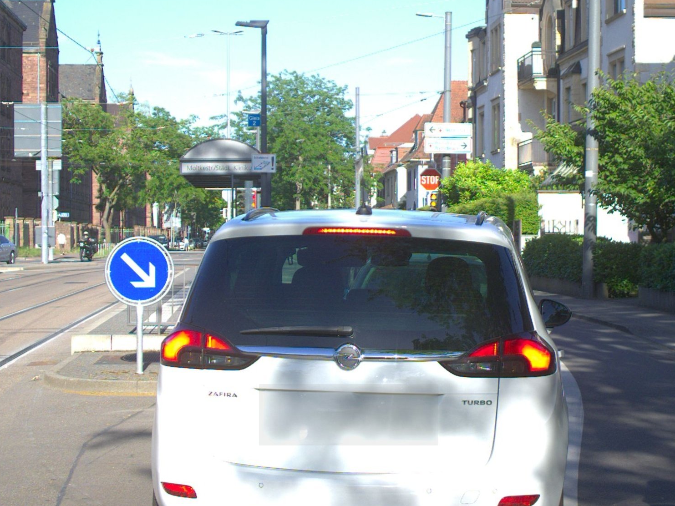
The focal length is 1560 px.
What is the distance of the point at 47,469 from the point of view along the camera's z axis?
32.6 feet

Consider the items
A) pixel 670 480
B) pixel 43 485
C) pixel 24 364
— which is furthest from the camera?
pixel 24 364

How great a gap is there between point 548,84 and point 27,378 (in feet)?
163

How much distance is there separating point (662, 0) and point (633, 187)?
17170 millimetres

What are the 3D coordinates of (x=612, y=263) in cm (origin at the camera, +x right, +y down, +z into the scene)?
(606, 22, 3441)

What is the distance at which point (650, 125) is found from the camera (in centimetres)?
2998

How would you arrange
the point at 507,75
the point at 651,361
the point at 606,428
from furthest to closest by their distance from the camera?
the point at 507,75
the point at 651,361
the point at 606,428

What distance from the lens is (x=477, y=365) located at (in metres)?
6.20

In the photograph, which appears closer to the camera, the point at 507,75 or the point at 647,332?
the point at 647,332

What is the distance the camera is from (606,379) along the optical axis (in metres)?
16.9

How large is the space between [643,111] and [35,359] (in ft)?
52.3

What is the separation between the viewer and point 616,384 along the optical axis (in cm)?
1633

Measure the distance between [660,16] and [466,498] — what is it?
45.3m

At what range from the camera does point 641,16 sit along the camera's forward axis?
5069 centimetres

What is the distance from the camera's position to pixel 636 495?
9.60 m

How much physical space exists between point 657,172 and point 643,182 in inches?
18.1

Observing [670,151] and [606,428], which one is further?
[670,151]

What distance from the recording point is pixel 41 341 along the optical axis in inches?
847

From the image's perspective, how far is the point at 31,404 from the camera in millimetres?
13635

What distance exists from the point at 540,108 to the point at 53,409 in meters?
55.3

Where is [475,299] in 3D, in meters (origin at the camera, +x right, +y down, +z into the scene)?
(0.57, 0.19, 6.41)

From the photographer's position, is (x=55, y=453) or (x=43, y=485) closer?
(x=43, y=485)

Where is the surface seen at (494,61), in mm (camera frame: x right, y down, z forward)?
(7497, -9122, 74649)
